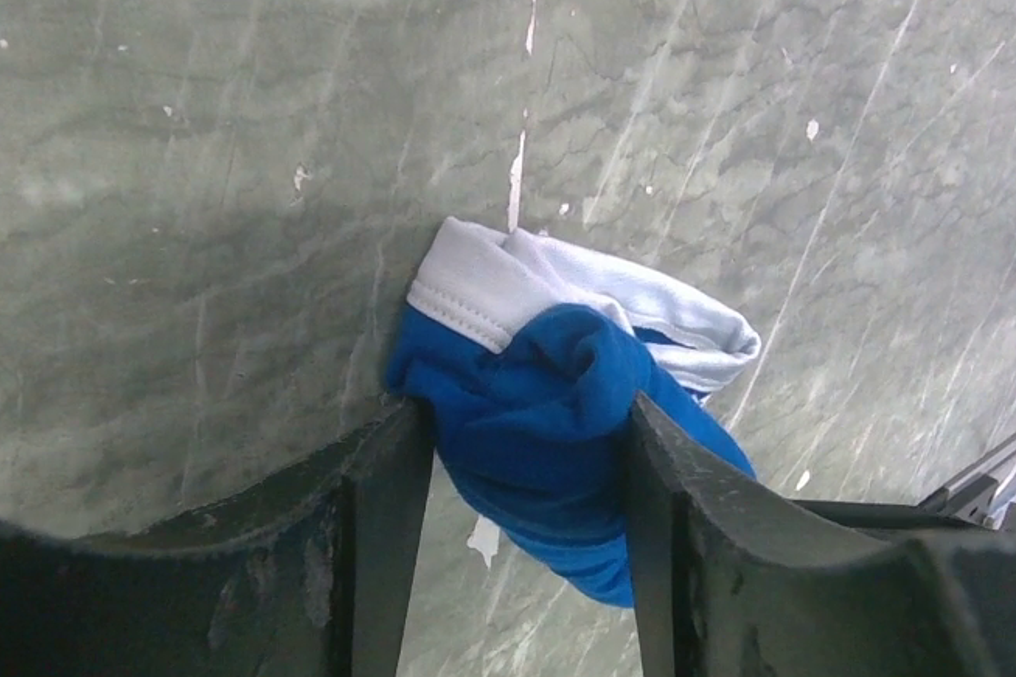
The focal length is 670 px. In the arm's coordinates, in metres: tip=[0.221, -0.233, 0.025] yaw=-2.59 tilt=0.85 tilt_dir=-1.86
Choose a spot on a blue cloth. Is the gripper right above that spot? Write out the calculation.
Blue cloth: pixel (530, 404)
Where the gripper would land: (522, 398)
Offset right in the image ≈ -0.010 m
Offset up in the image ≈ 0.009 m
Image right, in the arm's axes = (cos(yaw), sin(yaw)) = (cos(-2.59), sin(-2.59)) = (-0.852, -0.524)
Image up, in the arm's axes = (-sin(yaw), cos(yaw)) = (0.524, -0.852)
Move = offset right * image right + offset up * image up = -0.010 * (-0.852, -0.524) + 0.009 * (0.524, -0.852) = (0.013, -0.002) m
New position = tip + move = (0.221, -0.233) + (0.013, -0.002) = (0.234, -0.235) m
Length of the move = sqrt(0.013^2 + (-0.002)^2) = 0.013 m
Lined up (within 0.02 m)? 0.013 < 0.02, so yes
